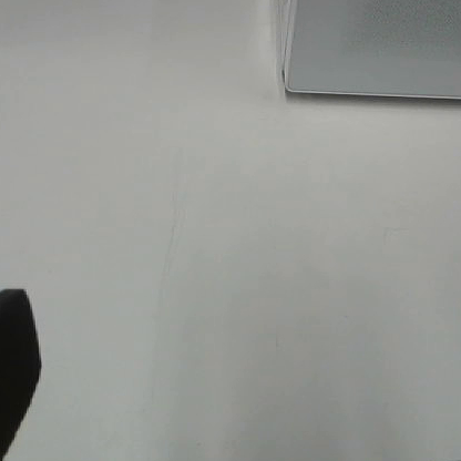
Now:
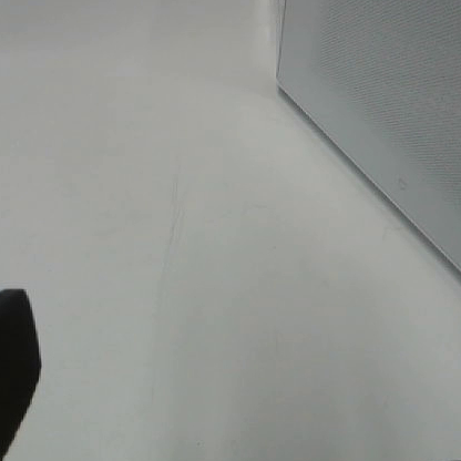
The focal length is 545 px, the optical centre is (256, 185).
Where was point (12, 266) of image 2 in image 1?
[12, 266]
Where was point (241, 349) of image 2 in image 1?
[241, 349]
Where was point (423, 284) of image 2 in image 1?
[424, 284]
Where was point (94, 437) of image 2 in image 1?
[94, 437]
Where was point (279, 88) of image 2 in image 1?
[280, 88]
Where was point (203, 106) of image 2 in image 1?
[203, 107]
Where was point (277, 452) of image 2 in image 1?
[278, 453]
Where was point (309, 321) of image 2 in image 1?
[310, 322]
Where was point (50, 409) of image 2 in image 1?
[50, 409]
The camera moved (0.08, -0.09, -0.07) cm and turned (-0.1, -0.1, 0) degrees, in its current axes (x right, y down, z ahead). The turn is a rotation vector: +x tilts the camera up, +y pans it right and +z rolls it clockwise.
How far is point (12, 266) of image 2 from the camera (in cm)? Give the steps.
Same point in image 1: (12, 266)
Lens distortion: small
Corrected for the turn = (12, 266) rotated by (0.1, 0.1, 0) degrees = (13, 265)
Parallax in x = 13 - 12 = 1 px, too small to triangulate
Depth by eye ≈ 40.5 cm
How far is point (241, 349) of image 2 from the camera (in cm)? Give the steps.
Same point in image 1: (241, 349)
Lens distortion: small
Corrected for the turn = (241, 349) rotated by (0.1, 0.1, 0) degrees = (242, 348)
Parallax in x = 242 - 241 = 1 px, too small to triangulate
Depth by eye ≈ 36.9 cm
